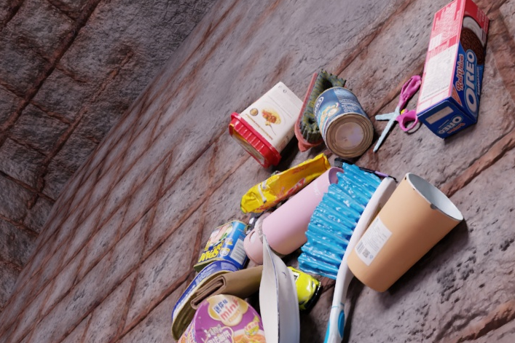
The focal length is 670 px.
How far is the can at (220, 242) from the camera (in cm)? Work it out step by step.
Endpoints: (193, 265), (245, 265)
Actual size ≈ 8.8 cm
Size in pixels = 245 - 193 = 52 px
Distance from the camera = focal length × actual size / size in pixels = 670 × 8.8 / 52 = 113.4 cm
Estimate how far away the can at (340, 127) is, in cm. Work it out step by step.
Endpoints: (323, 91), (361, 155)
Actual size ≈ 11.4 cm
Size in pixels = √((361 - 323)² + (155 - 91)²) = 74 px
Distance from the camera = focal length × actual size / size in pixels = 670 × 11.4 / 74 = 103.2 cm
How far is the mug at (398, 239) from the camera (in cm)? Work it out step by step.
Endpoints: (354, 276), (440, 191)
Actual size ≈ 13.5 cm
Size in pixels = √((440 - 354)² + (276 - 191)²) = 121 px
Distance from the camera = focal length × actual size / size in pixels = 670 × 13.5 / 121 = 74.8 cm
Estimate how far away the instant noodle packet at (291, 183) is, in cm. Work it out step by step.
Endpoints: (240, 210), (327, 158)
Actual size ≈ 15.8 cm
Size in pixels = √((327 - 240)² + (210 - 158)²) = 101 px
Distance from the camera = focal length × actual size / size in pixels = 670 × 15.8 / 101 = 104.8 cm
